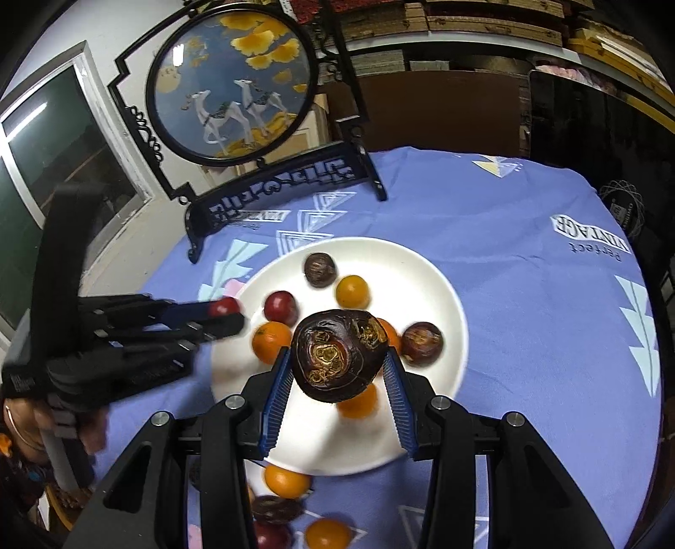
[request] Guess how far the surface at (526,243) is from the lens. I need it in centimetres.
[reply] 26.6 centimetres
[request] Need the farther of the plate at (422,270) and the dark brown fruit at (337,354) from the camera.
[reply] the plate
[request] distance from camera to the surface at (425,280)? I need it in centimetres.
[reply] 25.7 centimetres
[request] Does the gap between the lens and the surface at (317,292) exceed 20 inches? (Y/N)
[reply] N
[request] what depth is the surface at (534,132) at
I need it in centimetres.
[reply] 61.9 centimetres
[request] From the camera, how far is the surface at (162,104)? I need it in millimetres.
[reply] 285 millimetres
